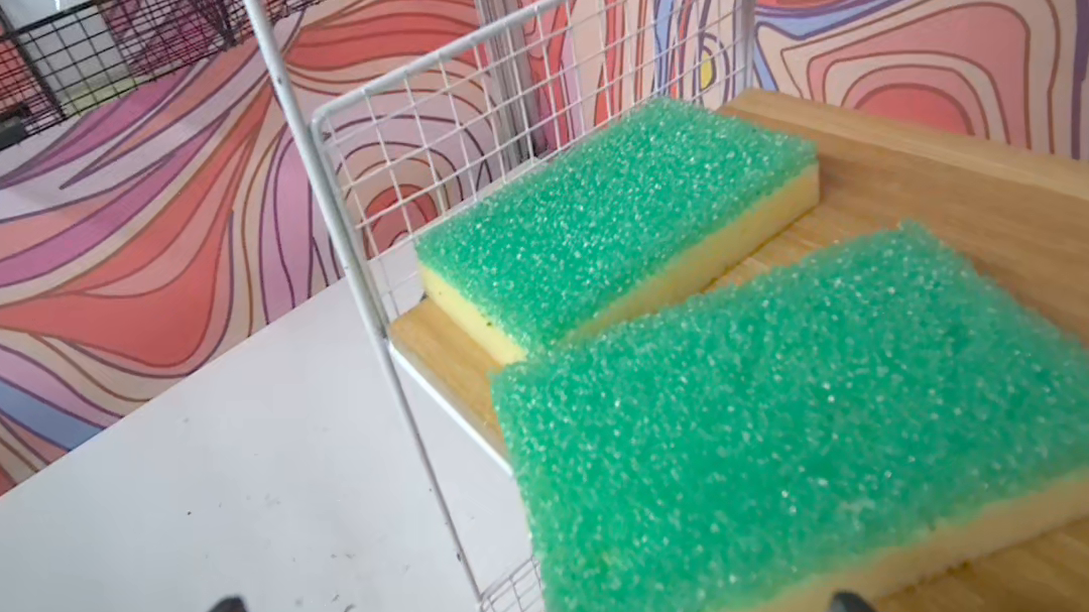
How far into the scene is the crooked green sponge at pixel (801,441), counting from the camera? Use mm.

132 millimetres

